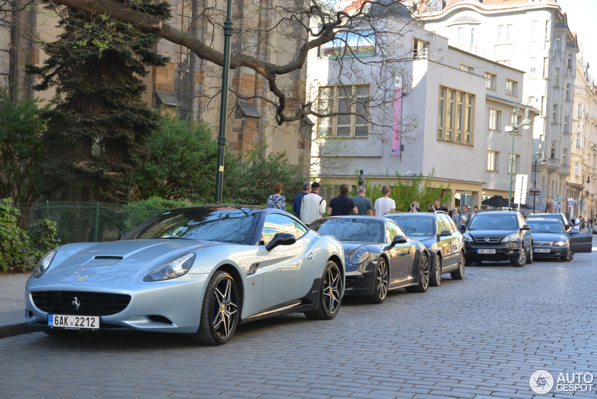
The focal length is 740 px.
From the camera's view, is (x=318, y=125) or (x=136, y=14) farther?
(x=318, y=125)

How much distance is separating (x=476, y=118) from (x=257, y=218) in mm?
45042

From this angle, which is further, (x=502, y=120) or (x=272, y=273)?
(x=502, y=120)

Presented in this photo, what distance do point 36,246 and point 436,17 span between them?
68099mm

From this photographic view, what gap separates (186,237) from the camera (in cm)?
832

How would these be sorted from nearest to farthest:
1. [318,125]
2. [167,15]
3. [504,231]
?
[167,15]
[504,231]
[318,125]

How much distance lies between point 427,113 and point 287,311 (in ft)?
126

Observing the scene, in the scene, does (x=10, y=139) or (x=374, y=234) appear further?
(x=10, y=139)

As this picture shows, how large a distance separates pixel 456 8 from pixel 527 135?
20.6 m

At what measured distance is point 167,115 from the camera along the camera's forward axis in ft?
75.9

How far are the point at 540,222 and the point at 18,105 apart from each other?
19.2 meters

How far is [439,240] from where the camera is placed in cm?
1565

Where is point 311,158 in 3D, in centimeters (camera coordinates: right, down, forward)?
(86, -263, 4784)

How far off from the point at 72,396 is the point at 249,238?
3.36 metres

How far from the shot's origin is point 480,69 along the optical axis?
5769 centimetres

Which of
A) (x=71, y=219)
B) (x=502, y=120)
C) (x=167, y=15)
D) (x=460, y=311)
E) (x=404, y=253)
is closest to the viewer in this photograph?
(x=460, y=311)

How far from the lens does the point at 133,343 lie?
25.2 ft

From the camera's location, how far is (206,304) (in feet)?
23.9

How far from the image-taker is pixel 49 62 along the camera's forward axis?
18.8m

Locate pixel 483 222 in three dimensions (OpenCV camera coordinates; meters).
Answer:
(6.08, 0.74, 24.38)

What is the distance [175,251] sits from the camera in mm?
7531

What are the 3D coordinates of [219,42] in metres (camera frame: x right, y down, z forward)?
(-3.65, -7.27, 34.28)

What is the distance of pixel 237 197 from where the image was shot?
25375 millimetres
